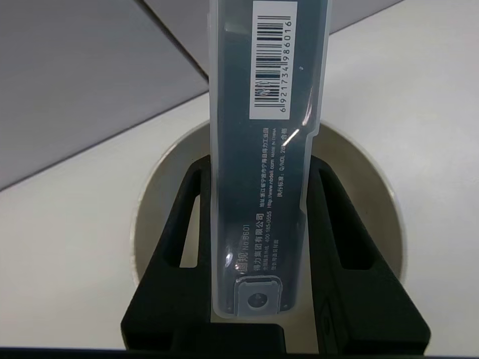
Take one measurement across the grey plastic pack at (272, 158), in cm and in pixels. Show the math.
Actual span ≈ 3.5 cm
Opposite edges: (211, 158), (309, 158)
Span in the image = 309 − 211 = 98 px
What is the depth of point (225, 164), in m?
0.116
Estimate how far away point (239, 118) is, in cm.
11.0
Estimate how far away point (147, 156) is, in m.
0.244
